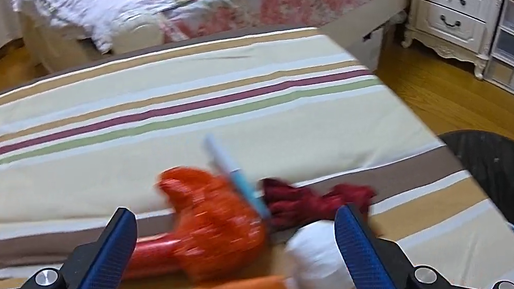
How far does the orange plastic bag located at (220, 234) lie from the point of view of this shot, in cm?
14.7cm
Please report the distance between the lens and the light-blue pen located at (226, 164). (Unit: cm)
20.6cm
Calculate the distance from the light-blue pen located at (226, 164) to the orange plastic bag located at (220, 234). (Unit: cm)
6.5cm
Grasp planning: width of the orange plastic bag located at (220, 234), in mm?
42mm
